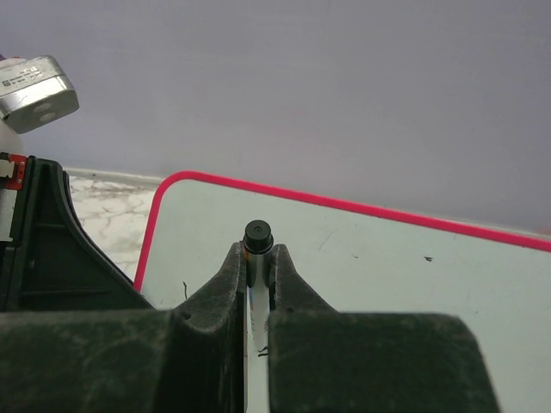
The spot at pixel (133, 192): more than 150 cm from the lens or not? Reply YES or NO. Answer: NO
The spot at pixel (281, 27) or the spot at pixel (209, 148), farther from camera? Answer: spot at pixel (209, 148)
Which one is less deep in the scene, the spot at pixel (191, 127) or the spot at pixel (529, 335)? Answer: spot at pixel (529, 335)
